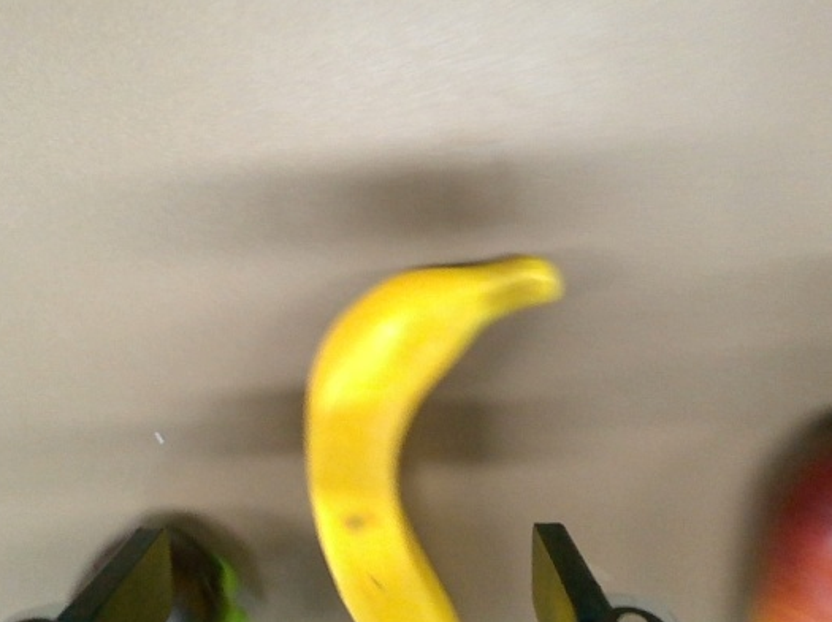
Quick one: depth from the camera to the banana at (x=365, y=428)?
8.3 in
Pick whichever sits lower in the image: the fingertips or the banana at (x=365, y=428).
the fingertips
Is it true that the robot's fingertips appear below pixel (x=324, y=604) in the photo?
no
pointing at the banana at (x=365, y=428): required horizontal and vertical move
0.0 in right, 0.7 in up
